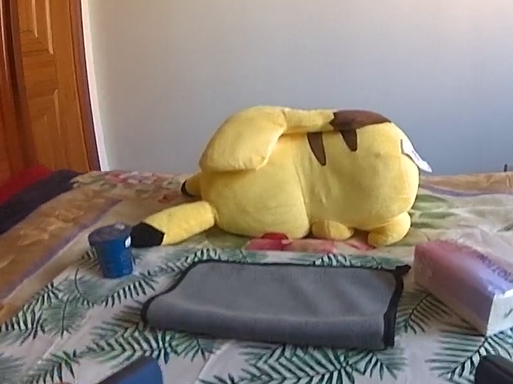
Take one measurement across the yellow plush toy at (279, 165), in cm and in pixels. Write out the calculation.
Real size ~ 20.9 cm
Edges: (279, 107), (280, 232)
Apparent size = sqrt((280 - 279)**2 + (232 - 107)**2) = 125 px
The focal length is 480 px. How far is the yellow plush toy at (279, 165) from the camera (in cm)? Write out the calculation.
Depth = focal length * real size / apparent size = 480 * 20.9 / 125 = 80.3 cm
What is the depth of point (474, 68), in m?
1.517
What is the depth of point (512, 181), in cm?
94.6
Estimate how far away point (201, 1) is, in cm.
158.8
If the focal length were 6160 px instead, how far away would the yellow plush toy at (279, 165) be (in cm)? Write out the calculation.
Depth = focal length * real size / apparent size = 6160 * 20.9 / 125 = 1030.0 cm
